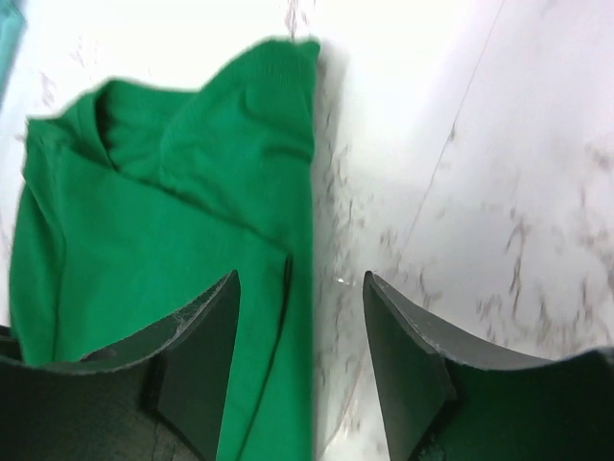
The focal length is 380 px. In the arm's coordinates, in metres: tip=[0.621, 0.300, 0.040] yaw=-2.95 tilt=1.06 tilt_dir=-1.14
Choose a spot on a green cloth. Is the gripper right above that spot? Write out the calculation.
Green cloth: pixel (158, 191)
Where the gripper would land: (313, 284)
Offset right in the image ≈ -0.085 m
Offset up in the image ≈ 0.049 m
Image right, in the arm's axes = (cos(yaw), sin(yaw)) = (cos(-2.95), sin(-2.95)) = (-0.982, -0.190)
Image up, in the arm's axes = (-sin(yaw), cos(yaw)) = (0.190, -0.982)
Move = offset right × image right + offset up × image up = -0.085 × (-0.982, -0.190) + 0.049 × (0.190, -0.982) = (0.093, -0.032) m
Goal = tip + move = (0.621, 0.300) + (0.093, -0.032) = (0.714, 0.268) m
Distance to move = √(0.093² + (-0.032)²) = 0.098 m
Lined up (within 0.02 m)? 0.098 ≥ 0.02, so no
